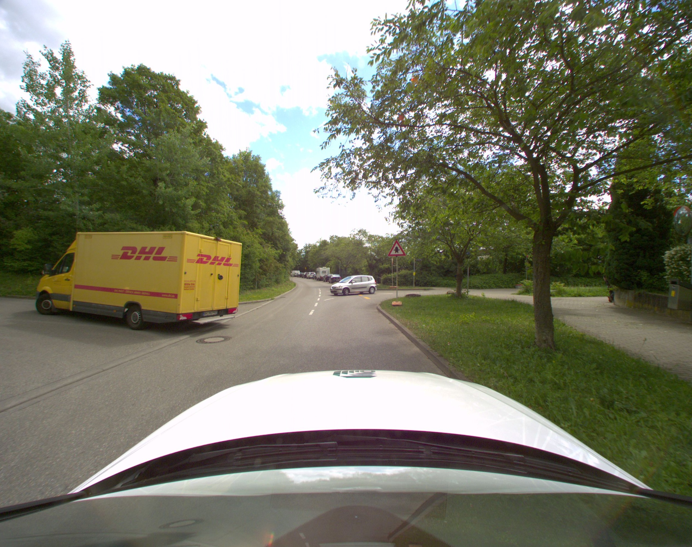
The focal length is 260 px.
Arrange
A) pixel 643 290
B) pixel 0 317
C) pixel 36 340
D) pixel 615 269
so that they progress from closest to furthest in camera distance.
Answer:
pixel 36 340
pixel 0 317
pixel 643 290
pixel 615 269

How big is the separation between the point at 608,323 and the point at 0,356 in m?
13.7

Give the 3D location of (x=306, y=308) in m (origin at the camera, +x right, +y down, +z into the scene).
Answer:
(-2.13, 1.73, 12.45)

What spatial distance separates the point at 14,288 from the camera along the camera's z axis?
11357 millimetres

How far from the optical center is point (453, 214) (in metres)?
6.82

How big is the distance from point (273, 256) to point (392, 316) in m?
16.9

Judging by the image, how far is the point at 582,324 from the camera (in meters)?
7.22

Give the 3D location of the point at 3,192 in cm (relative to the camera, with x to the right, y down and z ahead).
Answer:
(-1530, -342, 1139)

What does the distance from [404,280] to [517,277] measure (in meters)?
10.9

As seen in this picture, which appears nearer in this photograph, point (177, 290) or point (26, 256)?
point (177, 290)

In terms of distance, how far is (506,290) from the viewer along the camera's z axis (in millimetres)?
21243

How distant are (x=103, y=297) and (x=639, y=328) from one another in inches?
572

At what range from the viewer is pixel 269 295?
17011 millimetres

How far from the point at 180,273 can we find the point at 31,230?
437 inches

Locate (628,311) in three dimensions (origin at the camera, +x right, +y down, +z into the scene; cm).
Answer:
(994, 141, 927)

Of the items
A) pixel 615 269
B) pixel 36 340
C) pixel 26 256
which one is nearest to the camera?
pixel 36 340

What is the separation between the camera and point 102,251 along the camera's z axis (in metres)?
7.67

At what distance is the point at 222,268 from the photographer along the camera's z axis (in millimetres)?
7551

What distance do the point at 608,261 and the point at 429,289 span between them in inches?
529

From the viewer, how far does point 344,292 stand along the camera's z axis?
19530mm

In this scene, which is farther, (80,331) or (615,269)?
(615,269)

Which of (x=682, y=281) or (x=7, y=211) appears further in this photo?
(x=7, y=211)

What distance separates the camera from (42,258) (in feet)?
41.2
